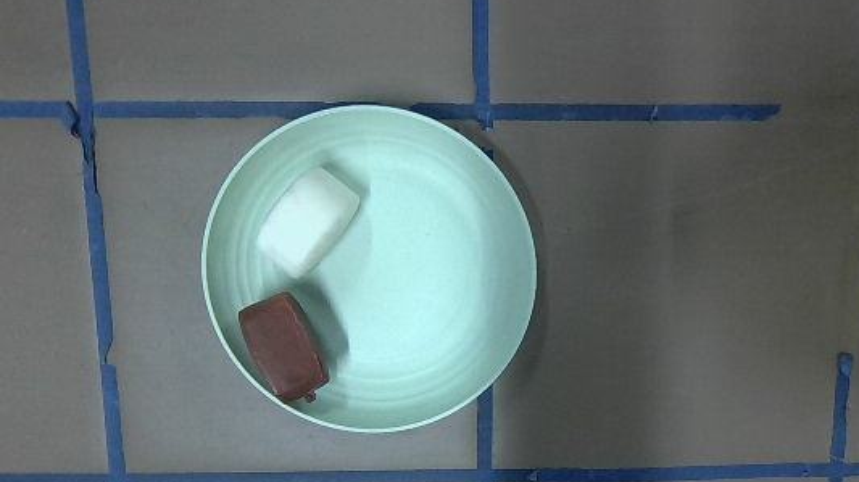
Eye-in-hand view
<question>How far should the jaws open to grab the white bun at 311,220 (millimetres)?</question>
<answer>42</answer>
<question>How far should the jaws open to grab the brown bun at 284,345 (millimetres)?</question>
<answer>40</answer>
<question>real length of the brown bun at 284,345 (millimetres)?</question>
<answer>67</answer>
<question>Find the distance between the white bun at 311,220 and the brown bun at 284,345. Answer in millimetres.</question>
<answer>78</answer>
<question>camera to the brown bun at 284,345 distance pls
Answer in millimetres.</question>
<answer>455</answer>
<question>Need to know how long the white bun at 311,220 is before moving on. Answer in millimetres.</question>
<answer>64</answer>
